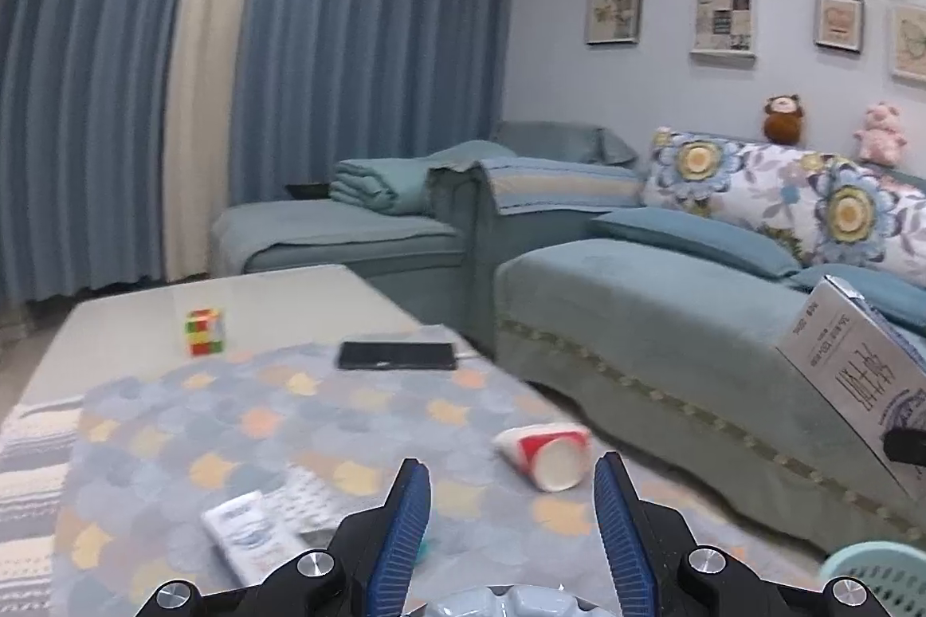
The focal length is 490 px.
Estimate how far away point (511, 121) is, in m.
2.448
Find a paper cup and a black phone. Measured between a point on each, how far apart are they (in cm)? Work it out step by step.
Paper cup: pixel (551, 453), depth ≈ 44.9 cm
Black phone: pixel (356, 355), depth ≈ 64.5 cm
Difference in the image plane ≈ 26.4 cm
Depth difference = 64.5 - 44.9 = 19.6 cm
Total distance = sqrt(difference in the image plane^2 + depth difference^2) = sqrt(26.4^2 + 19.6^2) = 32.9 cm
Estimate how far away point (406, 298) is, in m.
1.465
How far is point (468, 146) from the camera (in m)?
2.052
